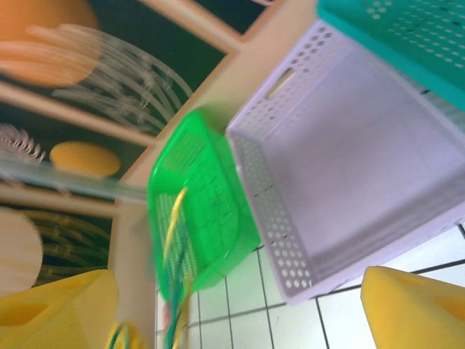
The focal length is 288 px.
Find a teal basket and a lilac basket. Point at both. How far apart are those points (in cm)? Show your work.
Teal basket: at (408, 28), depth ≈ 39.6 cm
Lilac basket: at (349, 146), depth ≈ 42.3 cm
Gap in the image plane ≈ 17.7 cm
Depth gap = 42.3 - 39.6 = 2.7 cm
Distance = √(gap in the image plane² + depth gap²) = √(17.7² + 2.7²) = 17.9 cm
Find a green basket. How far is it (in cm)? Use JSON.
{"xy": [210, 196], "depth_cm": 67.7}
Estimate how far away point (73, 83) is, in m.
0.58
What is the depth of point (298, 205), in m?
0.47
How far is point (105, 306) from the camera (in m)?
0.09
